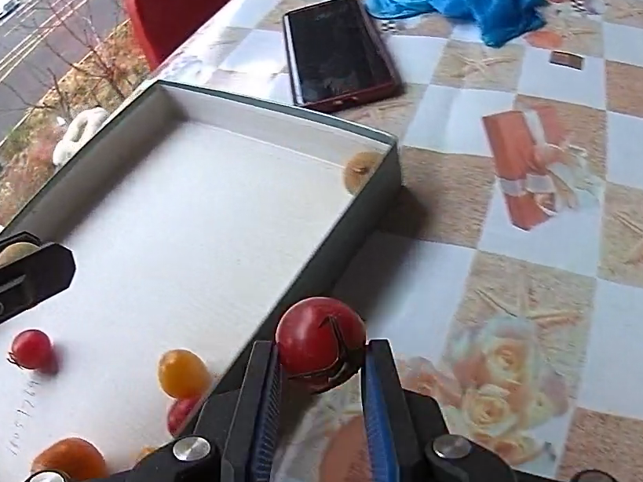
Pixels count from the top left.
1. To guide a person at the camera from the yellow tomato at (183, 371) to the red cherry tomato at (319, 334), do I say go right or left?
right
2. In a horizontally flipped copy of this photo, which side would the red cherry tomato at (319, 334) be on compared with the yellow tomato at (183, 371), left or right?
left
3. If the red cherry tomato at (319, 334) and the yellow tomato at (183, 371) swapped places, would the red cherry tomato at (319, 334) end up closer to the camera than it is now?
no
